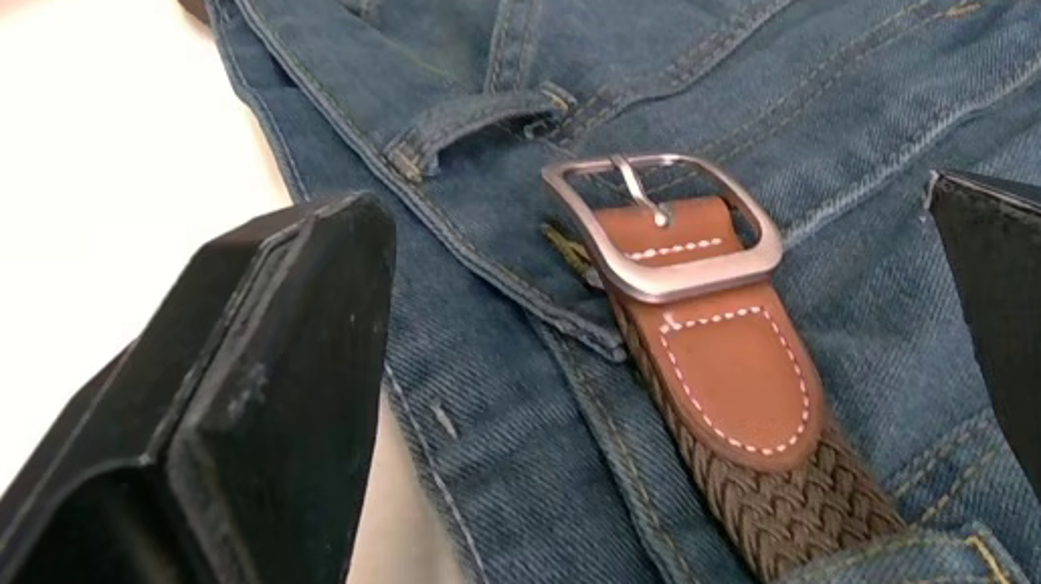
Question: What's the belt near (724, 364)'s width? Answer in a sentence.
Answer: It measures about 2.9 centimeters.

